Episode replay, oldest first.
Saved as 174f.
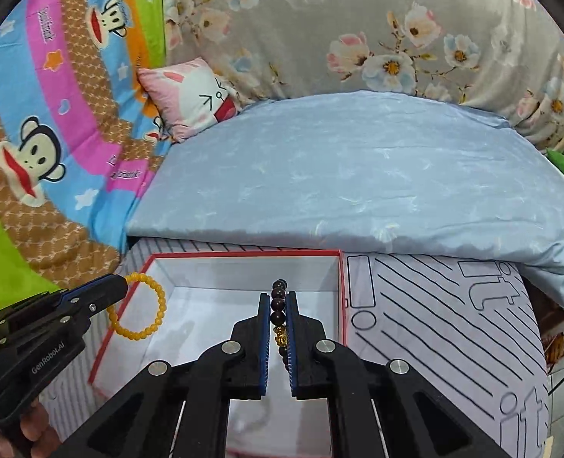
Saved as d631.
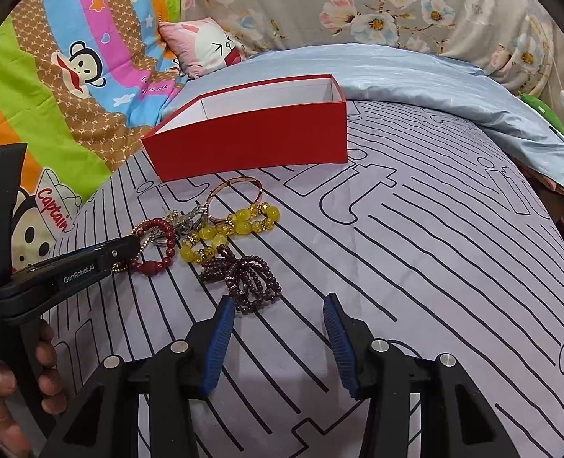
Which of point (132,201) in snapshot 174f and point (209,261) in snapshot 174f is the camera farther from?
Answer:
point (132,201) in snapshot 174f
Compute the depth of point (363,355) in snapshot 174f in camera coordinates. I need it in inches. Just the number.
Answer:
7.7
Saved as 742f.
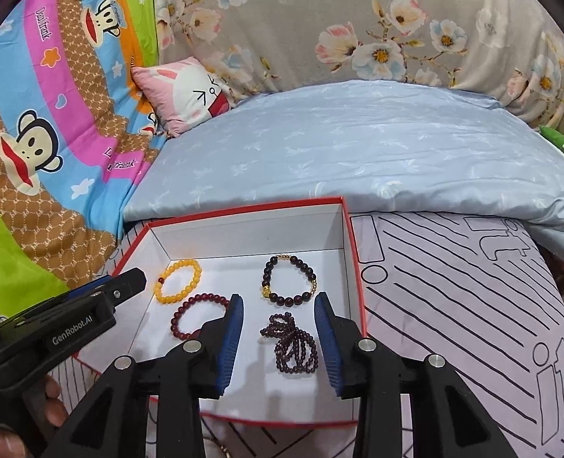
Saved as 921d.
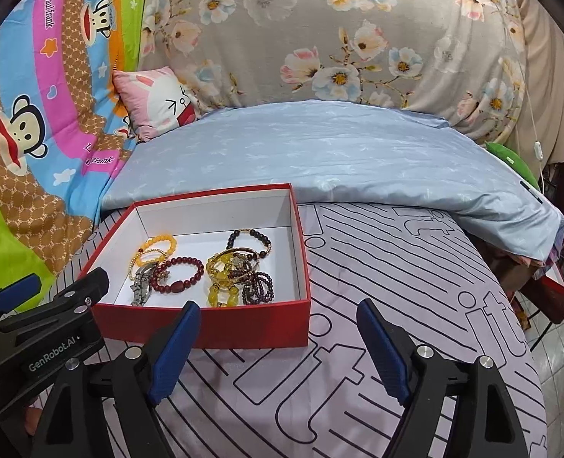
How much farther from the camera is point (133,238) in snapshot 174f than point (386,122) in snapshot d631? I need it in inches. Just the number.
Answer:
4.8
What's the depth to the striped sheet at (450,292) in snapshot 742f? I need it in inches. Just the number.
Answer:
6.9
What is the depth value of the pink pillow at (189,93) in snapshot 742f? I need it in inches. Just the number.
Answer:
29.2
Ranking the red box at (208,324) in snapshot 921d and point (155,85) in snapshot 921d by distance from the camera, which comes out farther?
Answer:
point (155,85) in snapshot 921d
